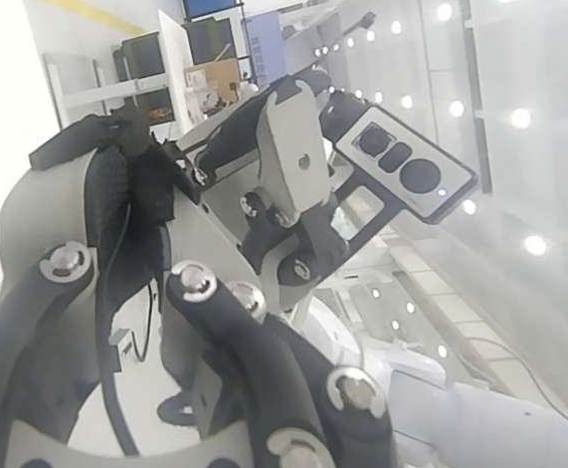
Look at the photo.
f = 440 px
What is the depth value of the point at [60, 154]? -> approximately 0.4 ft
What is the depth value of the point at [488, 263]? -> approximately 20.8 ft
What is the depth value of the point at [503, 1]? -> approximately 17.4 ft
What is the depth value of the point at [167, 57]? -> approximately 5.6 ft
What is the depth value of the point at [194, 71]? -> approximately 6.4 ft
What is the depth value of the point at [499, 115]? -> approximately 18.7 ft
